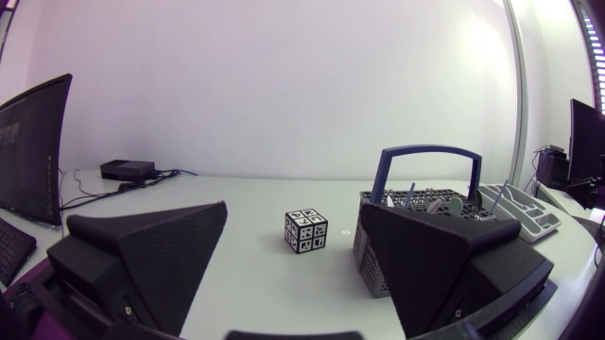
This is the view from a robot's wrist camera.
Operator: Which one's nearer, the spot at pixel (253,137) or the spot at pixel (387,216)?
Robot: the spot at pixel (387,216)
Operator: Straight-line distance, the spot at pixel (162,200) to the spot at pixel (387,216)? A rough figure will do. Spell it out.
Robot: sixty-three centimetres
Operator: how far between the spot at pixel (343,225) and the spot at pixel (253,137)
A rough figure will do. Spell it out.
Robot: forty-seven centimetres
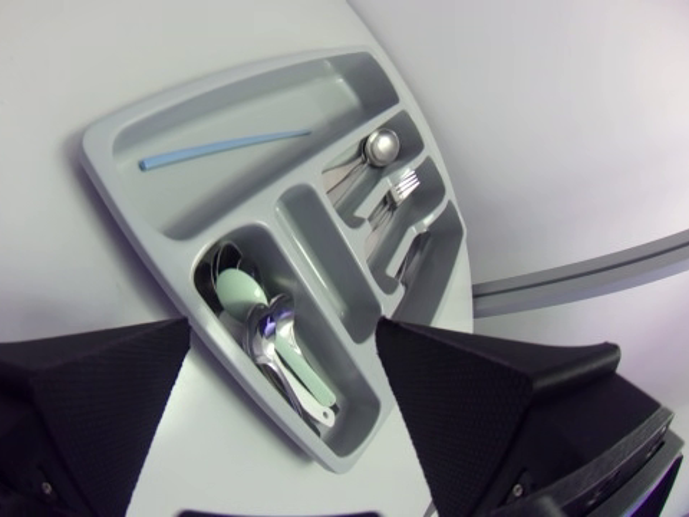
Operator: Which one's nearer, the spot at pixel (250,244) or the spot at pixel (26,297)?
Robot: the spot at pixel (26,297)
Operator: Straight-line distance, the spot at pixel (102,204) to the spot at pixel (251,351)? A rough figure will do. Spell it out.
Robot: twelve centimetres
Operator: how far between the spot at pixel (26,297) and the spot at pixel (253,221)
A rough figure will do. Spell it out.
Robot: fourteen centimetres
